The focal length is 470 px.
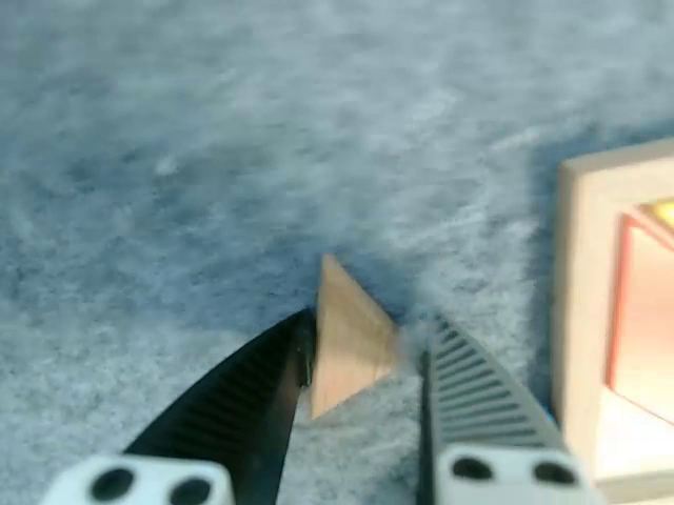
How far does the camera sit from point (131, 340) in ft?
0.400

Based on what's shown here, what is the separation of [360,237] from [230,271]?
32 millimetres

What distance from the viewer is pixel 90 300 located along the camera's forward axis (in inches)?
4.56

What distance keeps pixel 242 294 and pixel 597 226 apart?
77 mm

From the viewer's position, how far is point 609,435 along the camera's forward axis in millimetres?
130

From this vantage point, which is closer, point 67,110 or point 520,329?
point 67,110

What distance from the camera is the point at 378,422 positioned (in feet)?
0.443

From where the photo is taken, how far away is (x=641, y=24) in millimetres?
81

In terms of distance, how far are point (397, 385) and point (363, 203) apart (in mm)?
54

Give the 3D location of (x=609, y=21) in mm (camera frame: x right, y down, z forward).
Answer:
(46, -39, 81)

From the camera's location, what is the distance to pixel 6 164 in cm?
9.8

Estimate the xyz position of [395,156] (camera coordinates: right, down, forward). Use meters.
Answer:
(0.012, -0.019, 0.095)

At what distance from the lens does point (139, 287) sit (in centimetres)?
11.3

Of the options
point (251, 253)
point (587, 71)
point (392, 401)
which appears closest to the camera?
point (587, 71)

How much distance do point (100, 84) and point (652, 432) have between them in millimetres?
159

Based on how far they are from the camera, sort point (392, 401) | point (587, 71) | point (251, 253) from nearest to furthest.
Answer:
point (587, 71) → point (251, 253) → point (392, 401)

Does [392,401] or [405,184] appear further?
[392,401]

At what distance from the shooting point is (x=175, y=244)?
0.107 m

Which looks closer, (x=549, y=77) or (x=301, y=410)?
(x=549, y=77)

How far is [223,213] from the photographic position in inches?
4.04

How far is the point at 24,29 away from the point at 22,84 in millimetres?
10

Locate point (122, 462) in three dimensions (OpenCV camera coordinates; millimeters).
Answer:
(-34, 33, 76)

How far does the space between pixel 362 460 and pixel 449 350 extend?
59 millimetres
